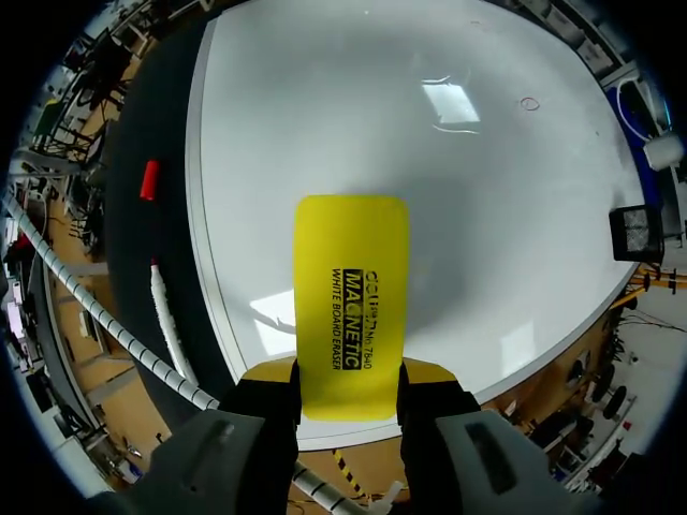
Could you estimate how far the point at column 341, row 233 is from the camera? 8.5 centimetres
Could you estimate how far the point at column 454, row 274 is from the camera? 14.8 centimetres
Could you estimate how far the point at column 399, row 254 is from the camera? 8.5 centimetres
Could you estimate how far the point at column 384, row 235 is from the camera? 8.5 centimetres
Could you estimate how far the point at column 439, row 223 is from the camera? 14.7 centimetres
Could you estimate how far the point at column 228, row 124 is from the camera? 14.4 centimetres
